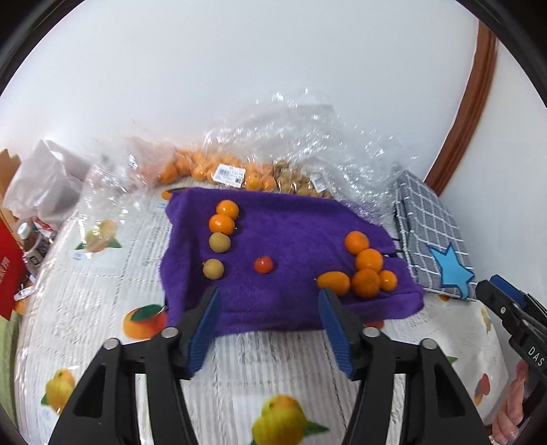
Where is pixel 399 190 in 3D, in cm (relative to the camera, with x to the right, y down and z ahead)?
(30.0, -10.8, 41.5)

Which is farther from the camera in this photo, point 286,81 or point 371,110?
point 371,110

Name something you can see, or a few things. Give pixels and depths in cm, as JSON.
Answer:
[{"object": "purple towel", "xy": [291, 236], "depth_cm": 32.4}, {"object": "small red fruit", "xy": [263, 265], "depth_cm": 25.7}, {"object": "fruit-print tablecloth", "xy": [239, 376], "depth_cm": 17.5}]

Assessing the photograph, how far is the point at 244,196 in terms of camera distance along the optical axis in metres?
0.331

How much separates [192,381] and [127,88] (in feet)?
1.757

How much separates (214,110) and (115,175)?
23.7cm

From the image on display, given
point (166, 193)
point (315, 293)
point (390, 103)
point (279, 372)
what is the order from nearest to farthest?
point (279, 372) < point (315, 293) < point (166, 193) < point (390, 103)

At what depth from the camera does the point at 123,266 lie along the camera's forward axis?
0.229m

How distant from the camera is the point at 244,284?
24.9 cm

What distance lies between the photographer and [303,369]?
0.191 metres

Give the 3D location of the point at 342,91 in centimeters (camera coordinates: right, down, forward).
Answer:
(16.1, -32.6, 37.0)

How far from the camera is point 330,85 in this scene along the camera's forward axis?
1.176 feet

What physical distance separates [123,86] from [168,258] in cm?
41.4

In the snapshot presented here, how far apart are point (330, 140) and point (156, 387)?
1.428ft

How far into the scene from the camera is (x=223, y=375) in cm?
17.2

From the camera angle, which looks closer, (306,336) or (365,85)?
(306,336)

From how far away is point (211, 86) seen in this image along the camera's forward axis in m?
0.336

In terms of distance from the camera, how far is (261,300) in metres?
0.239
